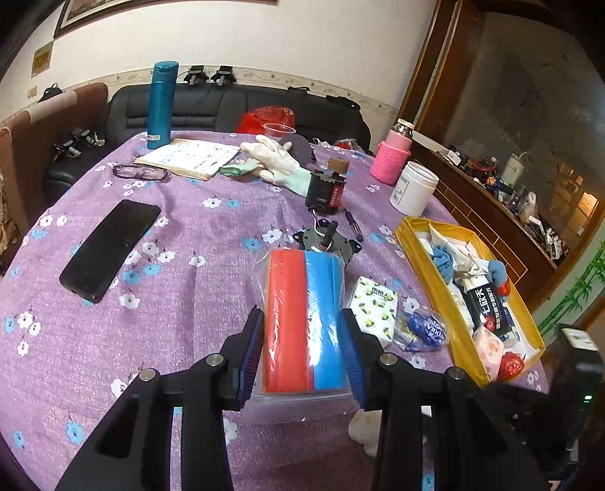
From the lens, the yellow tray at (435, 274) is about 11 in away.
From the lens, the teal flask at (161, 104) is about 15 in away.
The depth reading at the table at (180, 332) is 7 in.
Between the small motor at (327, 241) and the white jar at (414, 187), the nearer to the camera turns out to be the small motor.
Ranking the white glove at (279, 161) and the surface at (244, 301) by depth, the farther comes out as the white glove at (279, 161).
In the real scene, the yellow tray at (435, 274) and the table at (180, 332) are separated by 13 in, point to point.
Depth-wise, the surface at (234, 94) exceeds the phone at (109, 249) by 37 in.
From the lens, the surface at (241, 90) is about 46 in away.
